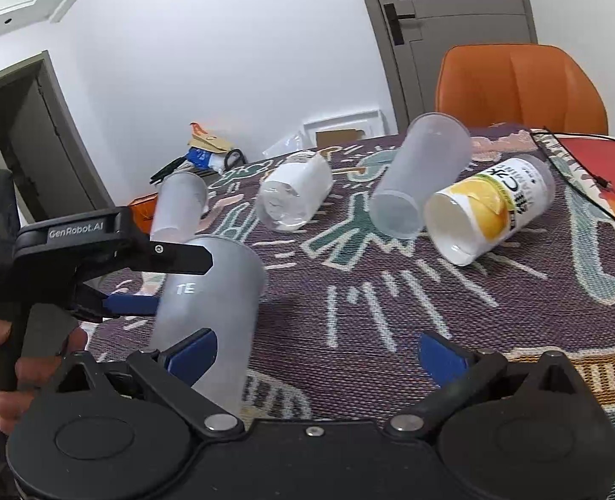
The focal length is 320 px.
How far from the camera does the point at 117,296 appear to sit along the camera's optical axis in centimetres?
23.5

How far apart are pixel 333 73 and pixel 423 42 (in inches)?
20.38

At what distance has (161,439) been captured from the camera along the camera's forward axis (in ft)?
0.15

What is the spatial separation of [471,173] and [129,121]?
2474mm

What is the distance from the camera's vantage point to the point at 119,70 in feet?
5.77

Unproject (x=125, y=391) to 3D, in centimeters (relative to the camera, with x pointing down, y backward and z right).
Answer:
(4.2, -7.7, -5.5)

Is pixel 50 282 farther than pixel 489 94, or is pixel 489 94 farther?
pixel 489 94

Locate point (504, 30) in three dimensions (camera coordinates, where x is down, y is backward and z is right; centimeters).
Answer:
(-112.3, -107.3, 98.5)

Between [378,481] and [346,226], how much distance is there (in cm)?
30.4

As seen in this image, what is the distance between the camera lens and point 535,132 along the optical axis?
38.5 centimetres

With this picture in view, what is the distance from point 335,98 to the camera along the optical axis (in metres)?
1.62

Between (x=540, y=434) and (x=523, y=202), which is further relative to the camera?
(x=523, y=202)

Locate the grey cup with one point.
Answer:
[213,307]

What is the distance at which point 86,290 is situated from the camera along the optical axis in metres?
0.20

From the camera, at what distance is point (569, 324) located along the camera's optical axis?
6.09 inches

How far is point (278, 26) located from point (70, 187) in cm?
232.6

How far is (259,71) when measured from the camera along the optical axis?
63.85 inches

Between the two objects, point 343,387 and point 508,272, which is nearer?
point 343,387
